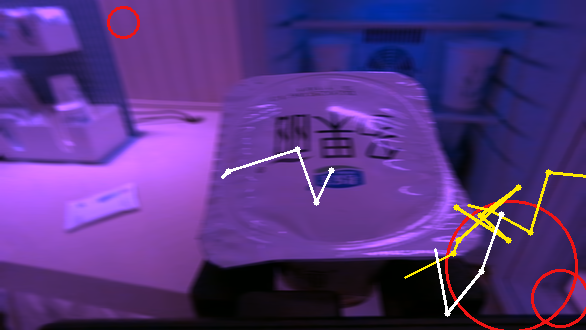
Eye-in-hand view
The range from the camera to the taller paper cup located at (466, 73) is 410 millimeters.
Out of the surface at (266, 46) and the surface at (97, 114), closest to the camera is the surface at (266, 46).
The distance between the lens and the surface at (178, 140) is 841 millimeters.
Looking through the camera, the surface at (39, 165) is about 749 millimeters away.
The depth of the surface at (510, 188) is 373 millimeters.
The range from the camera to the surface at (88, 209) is 577 millimeters.
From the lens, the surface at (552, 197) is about 309 millimeters away.
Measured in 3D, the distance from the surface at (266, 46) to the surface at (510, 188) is 351 millimeters.
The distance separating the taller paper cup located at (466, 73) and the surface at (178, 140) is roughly 716 millimeters.
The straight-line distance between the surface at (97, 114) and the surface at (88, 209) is 299 millimeters.
